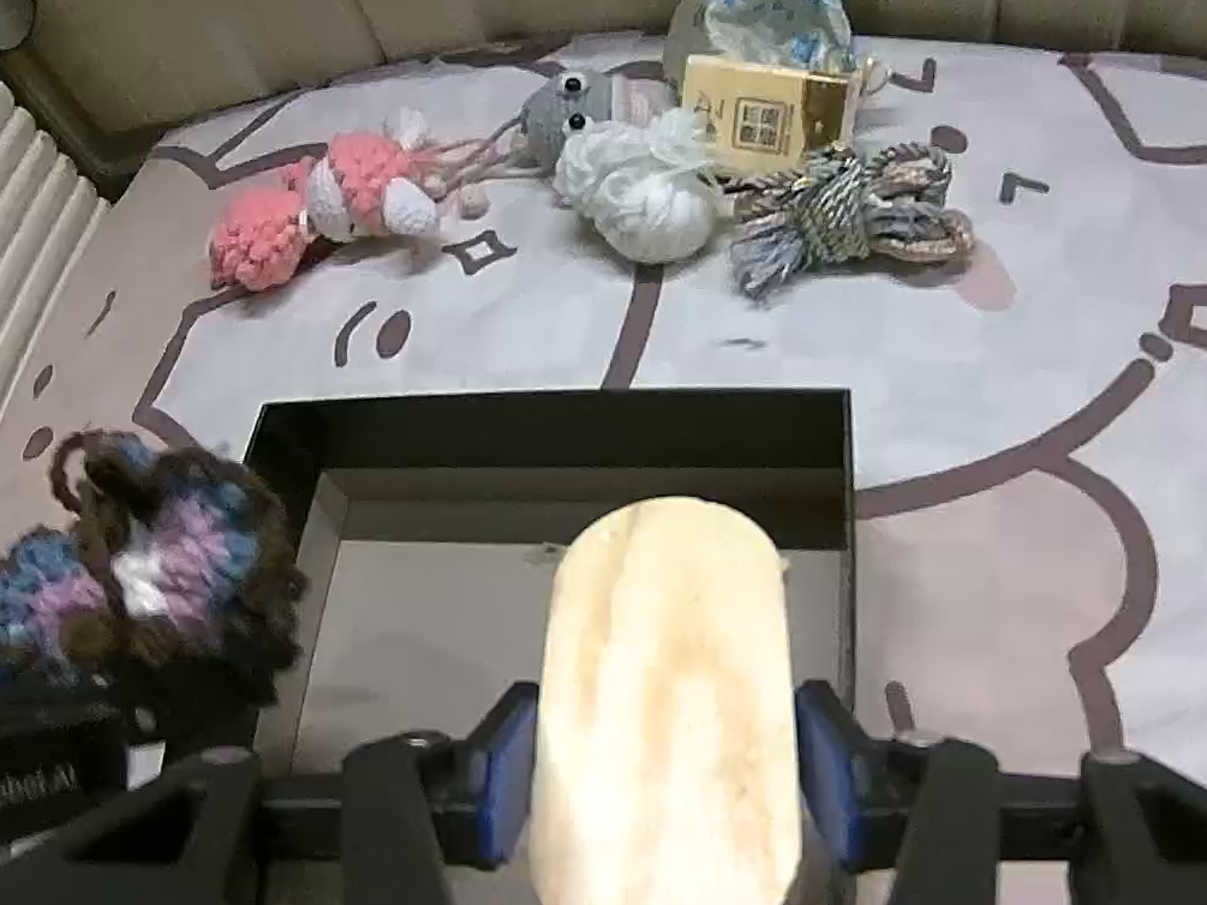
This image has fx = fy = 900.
Hey, can you tell me if the white yarn ball seen at column 641, row 187 is wider than 4 inches?
no
So to get the white yarn ball seen at column 641, row 187 to the oval wooden block seen at column 668, row 739, are we moving it closer to the camera or farther from the camera?
closer
with the small yellow box seen at column 768, row 117 as reference, is the oval wooden block seen at column 668, row 739 up or down in the image
down
Assuming the oval wooden block seen at column 668, row 739 stays put, should the white yarn ball seen at column 641, row 187 be carried down or up in the picture to reach it?
down
which direction in depth does the small yellow box seen at column 768, row 117 travel to get to the oval wooden block seen at column 668, row 739: farther from the camera or closer to it?
closer
